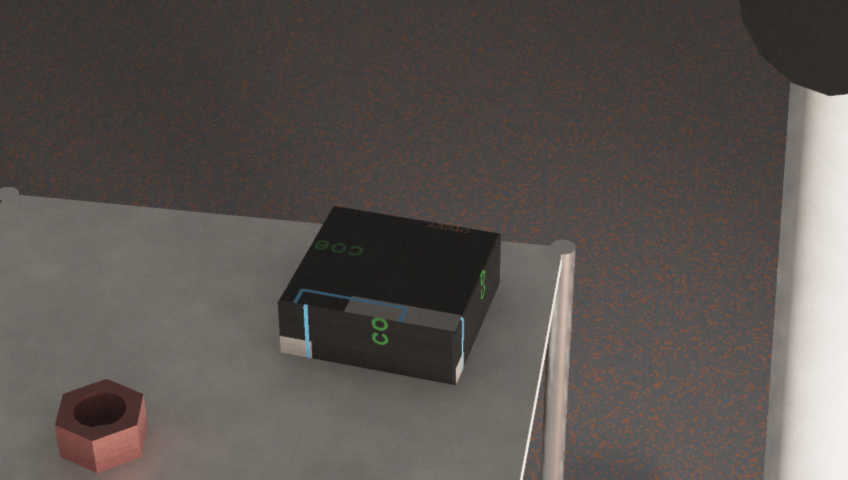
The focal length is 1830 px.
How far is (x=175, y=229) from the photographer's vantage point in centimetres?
84.4

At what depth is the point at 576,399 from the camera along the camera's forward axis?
1708 millimetres

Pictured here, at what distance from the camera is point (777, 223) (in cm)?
193.4

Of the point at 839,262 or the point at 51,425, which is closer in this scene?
the point at 51,425

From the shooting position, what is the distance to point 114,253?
82.9 cm

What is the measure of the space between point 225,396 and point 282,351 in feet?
0.114

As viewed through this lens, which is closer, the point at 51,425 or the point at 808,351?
the point at 51,425

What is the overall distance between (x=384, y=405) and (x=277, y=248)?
4.70 inches

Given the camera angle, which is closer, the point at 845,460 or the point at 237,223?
the point at 237,223

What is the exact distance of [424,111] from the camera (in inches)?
83.38

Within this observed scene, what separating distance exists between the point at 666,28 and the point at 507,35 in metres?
0.199

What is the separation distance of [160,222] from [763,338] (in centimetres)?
104.0

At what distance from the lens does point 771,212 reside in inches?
76.80

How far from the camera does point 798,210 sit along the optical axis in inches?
33.94

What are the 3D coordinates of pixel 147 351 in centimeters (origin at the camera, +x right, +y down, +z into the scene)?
(-11.7, 4.7, 77.2)

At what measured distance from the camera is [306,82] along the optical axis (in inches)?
85.49

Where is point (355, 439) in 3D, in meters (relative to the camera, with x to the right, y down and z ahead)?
(-0.027, 0.079, 0.727)

